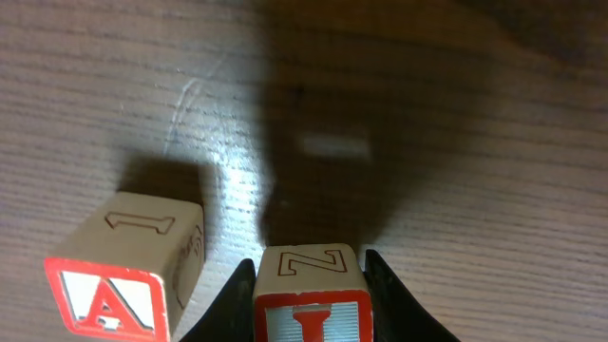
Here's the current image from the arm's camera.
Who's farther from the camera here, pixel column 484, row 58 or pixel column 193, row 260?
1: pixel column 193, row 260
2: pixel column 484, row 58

1

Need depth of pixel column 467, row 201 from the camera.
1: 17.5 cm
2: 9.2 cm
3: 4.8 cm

2

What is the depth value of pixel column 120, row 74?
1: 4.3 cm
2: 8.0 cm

2

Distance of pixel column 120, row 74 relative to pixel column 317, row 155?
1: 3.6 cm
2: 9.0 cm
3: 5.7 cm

3

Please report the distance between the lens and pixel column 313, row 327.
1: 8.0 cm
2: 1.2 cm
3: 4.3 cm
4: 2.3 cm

1

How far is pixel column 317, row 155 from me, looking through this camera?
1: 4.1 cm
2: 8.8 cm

2

